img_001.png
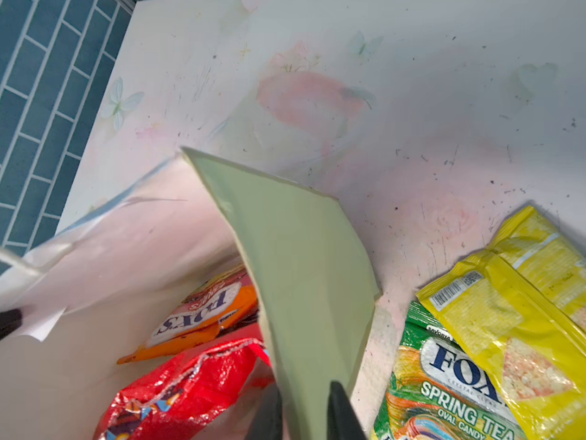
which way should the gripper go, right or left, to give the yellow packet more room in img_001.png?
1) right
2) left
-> 2) left
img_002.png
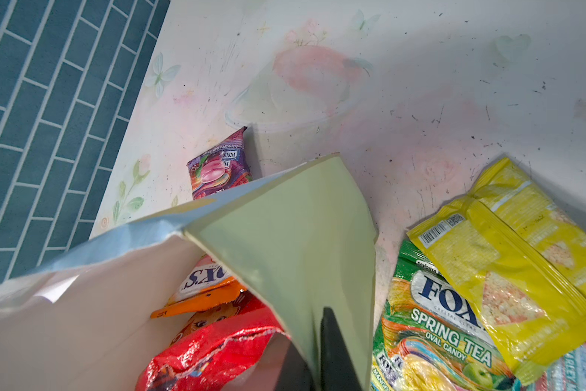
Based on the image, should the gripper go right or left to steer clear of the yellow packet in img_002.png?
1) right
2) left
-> 2) left
